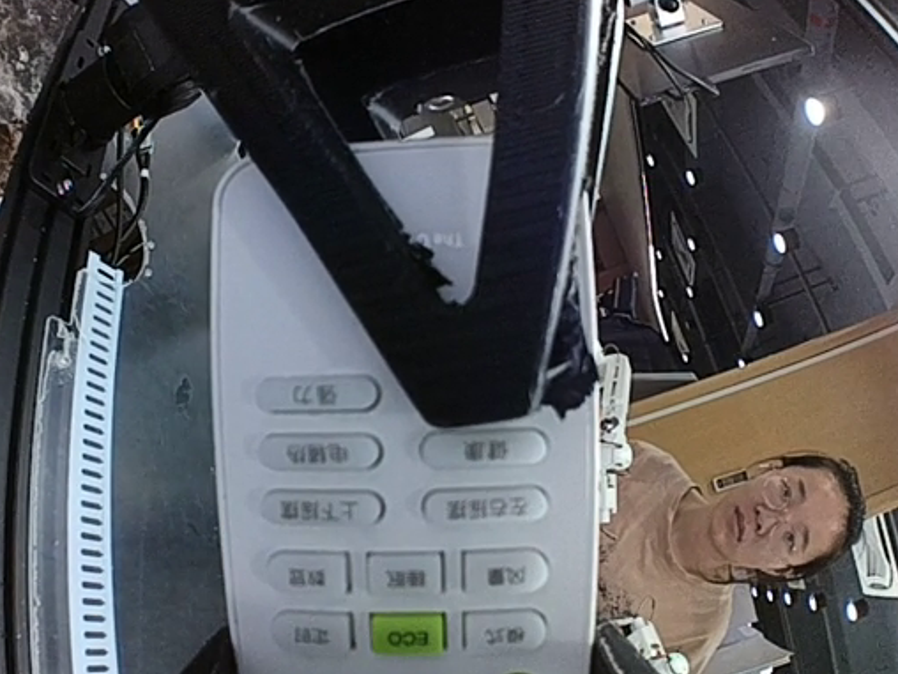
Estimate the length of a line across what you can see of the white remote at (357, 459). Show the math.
Real size ≈ 5.2 cm
Edge pixels: (218, 459), (596, 459)
Size in the image = 596 − 218 = 378 px
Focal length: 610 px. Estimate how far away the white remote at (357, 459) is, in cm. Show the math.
Depth = focal length × real size ÷ size in the image = 610 × 5.2 ÷ 378 = 8.4 cm
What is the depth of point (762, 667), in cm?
283.6
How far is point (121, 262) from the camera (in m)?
0.467
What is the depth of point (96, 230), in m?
0.449
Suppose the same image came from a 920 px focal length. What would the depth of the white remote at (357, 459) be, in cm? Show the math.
Depth = focal length × real size ÷ size in the image = 920 × 5.2 ÷ 378 = 12.7 cm
